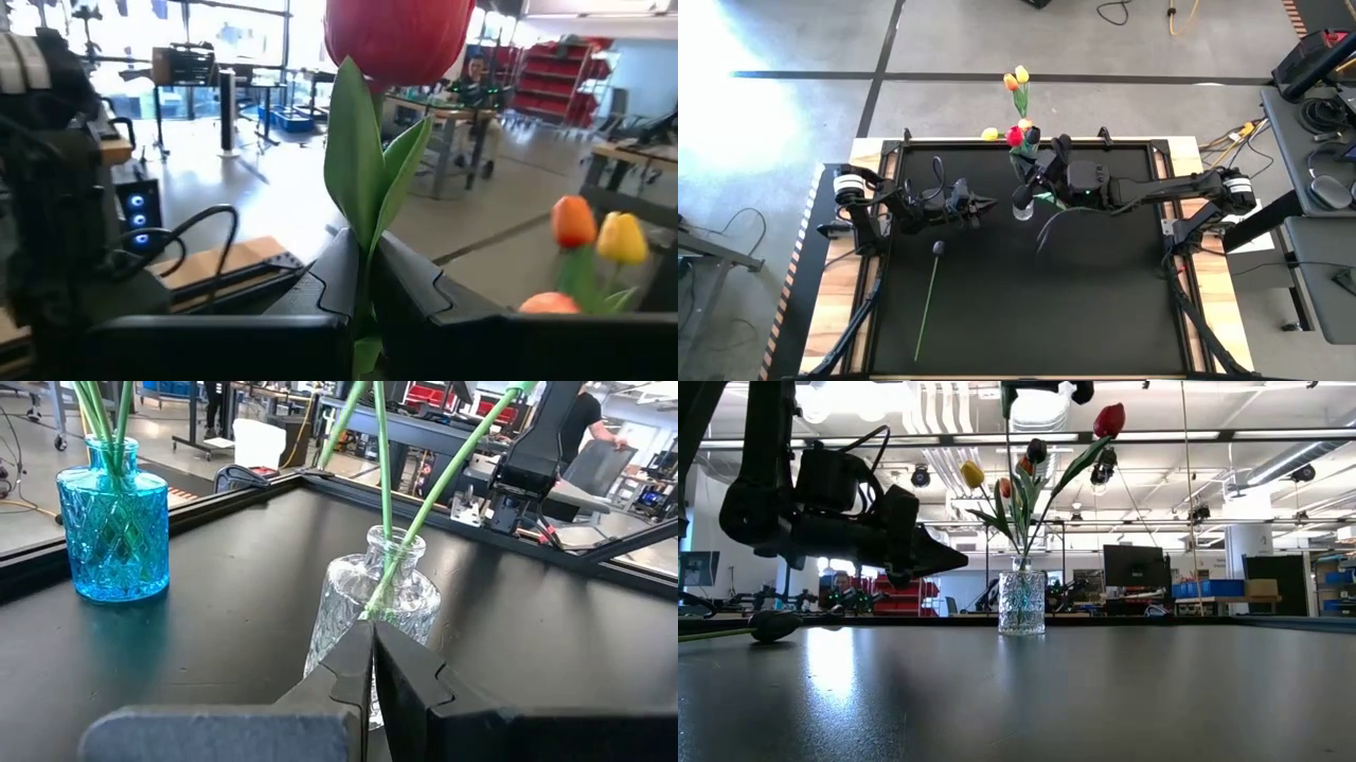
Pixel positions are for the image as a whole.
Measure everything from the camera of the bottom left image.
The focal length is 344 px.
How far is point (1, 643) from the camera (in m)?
0.195
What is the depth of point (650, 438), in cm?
443.8
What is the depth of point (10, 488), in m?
2.292
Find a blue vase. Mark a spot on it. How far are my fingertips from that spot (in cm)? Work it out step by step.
Where the fingertips would meet: pixel (373, 634), depth ≈ 11.0 cm
Blue vase: pixel (112, 529), depth ≈ 22.4 cm
Forward = object depth - fingertip depth = 22.4 - 11.0 = 11.4 cm
Right of the fingertips ≈ -16.2 cm
Down from the fingertips ≈ -4.9 cm
Straight-line distance = √(forward² + right² + down²) = √(11.4² + (-16.2)² + (-4.9)²) = 20.4 cm
